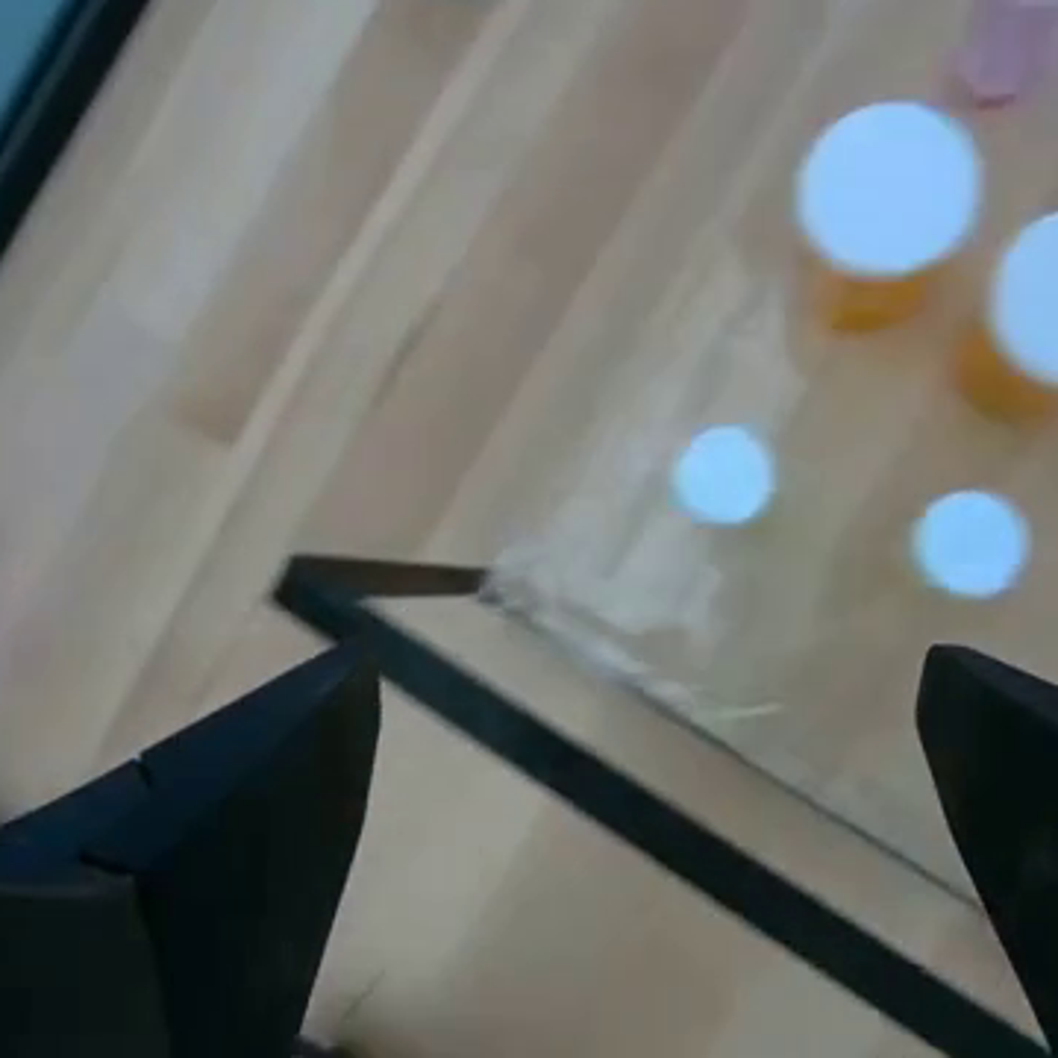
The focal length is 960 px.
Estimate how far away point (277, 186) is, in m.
0.402
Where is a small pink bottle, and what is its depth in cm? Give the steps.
Pixel: (1003, 60)
Edge pixels: (959, 52), (1050, 52)
Span in the image = 1050 - 959 = 91 px
True span: about 2.6 cm
Depth = focal length * true span / span in the image = 960 * 2.6 / 91 = 27.4 cm
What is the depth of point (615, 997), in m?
0.350
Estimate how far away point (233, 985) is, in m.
0.074
